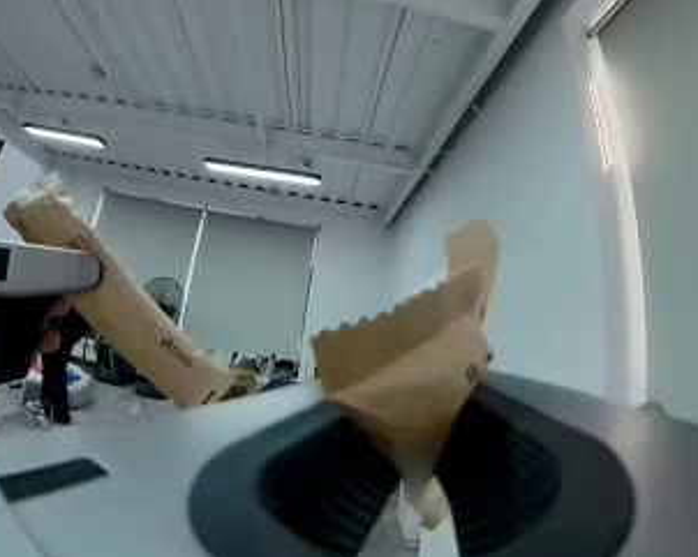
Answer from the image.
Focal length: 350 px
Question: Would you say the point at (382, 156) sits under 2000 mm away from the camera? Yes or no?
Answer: no

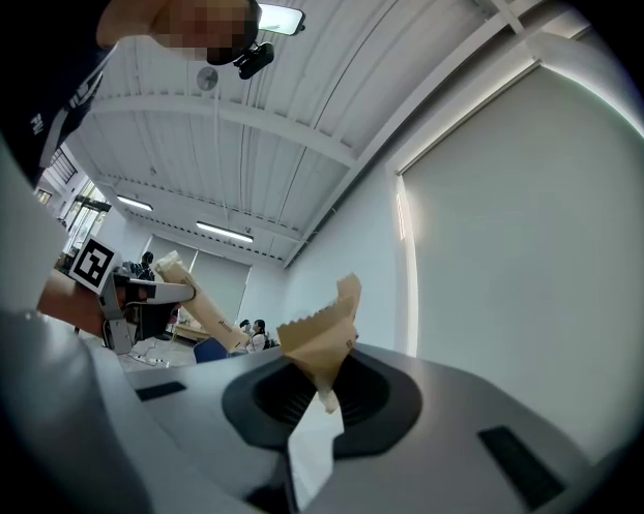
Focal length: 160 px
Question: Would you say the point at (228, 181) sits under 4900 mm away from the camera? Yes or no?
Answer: yes

